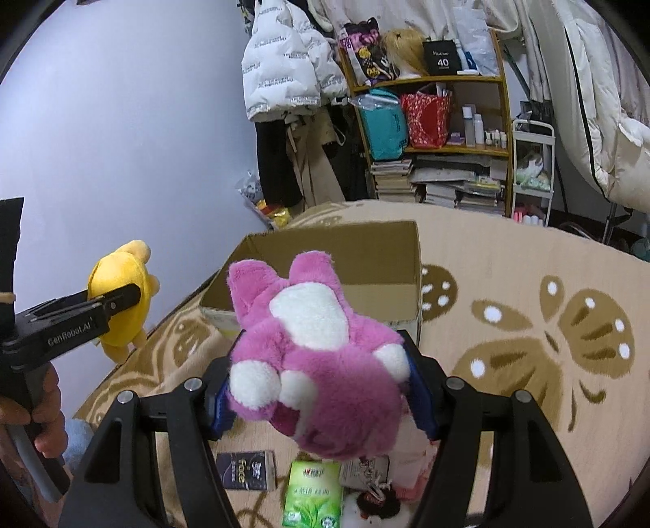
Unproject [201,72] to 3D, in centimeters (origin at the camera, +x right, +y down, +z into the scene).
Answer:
(-63.5, -101.9, 87.8)

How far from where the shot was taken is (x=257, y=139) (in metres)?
1.07

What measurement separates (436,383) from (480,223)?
1.583 ft

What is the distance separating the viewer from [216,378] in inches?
2.92

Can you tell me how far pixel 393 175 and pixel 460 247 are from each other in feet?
2.69

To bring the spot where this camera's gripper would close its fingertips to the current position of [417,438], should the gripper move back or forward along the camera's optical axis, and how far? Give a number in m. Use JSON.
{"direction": "forward", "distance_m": 0.050}

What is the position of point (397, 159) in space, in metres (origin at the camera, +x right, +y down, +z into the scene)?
(0.341, -0.515, 1.056)

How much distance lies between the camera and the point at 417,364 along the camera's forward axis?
85 millimetres

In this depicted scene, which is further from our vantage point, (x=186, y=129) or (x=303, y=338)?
(x=186, y=129)

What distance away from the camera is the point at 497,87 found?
72.1 centimetres

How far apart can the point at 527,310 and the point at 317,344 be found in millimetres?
326

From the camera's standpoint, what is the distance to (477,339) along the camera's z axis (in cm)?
25.7

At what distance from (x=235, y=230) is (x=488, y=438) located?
1.39 m

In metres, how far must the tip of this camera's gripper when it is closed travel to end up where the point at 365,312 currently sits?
0.21

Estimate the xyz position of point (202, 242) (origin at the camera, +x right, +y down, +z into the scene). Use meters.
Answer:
(-0.633, -0.141, 1.190)

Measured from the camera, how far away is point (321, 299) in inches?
4.35

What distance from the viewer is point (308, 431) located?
0.07m

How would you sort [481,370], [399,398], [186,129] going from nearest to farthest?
[399,398] → [481,370] → [186,129]

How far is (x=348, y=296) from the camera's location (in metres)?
0.37

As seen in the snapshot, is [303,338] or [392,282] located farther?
[392,282]

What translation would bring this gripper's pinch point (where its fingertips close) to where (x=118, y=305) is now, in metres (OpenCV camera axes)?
(-0.164, -0.008, 0.018)

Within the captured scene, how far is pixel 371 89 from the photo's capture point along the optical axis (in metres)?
0.89

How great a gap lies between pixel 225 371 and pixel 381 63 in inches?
48.87

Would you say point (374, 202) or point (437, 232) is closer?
point (437, 232)

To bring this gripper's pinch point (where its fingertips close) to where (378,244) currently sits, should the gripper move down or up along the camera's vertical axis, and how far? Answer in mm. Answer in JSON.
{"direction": "up", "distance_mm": 68}

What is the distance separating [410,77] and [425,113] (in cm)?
18.5

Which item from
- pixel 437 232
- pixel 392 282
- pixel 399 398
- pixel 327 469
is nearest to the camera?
pixel 399 398
